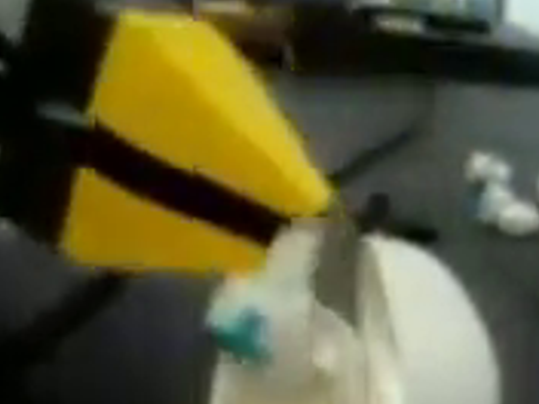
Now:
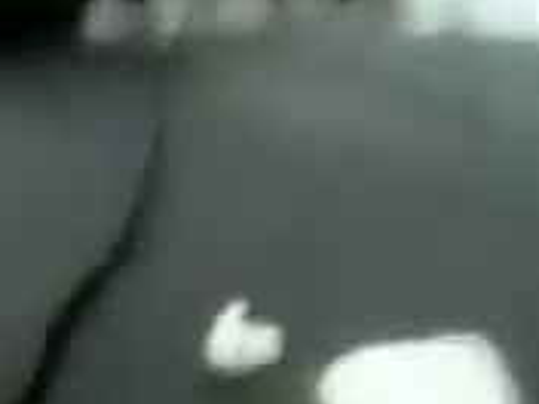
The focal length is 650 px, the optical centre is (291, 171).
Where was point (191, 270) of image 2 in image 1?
[449, 161]
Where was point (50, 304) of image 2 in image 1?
[350, 160]
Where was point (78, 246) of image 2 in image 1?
[367, 146]
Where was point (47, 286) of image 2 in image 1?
[347, 155]
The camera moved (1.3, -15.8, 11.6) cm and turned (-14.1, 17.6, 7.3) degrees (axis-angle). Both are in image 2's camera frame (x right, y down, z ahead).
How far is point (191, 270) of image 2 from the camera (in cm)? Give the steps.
In image 1: (449, 161)
Lens distortion: small
Corrected for the turn = (449, 161) rotated by (14.1, -17.6, -7.3) degrees = (235, -9)
Shift in y = -9 - 270 = -279 px
Pixels from centre = -9 - 171 = -180 px
Depth = (focal length · move down - pixels from centre · move ahead) / shift = (650 · (-15.8) - (-180) · 11.6) / (-279) = (-10270 - (-2088)) / (-279) = -8182 / (-279) = 29.3 cm
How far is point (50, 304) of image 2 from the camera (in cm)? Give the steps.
In image 1: (350, 160)
Lens distortion: too large to triangulate
Estimated depth ≈ 26.3 cm
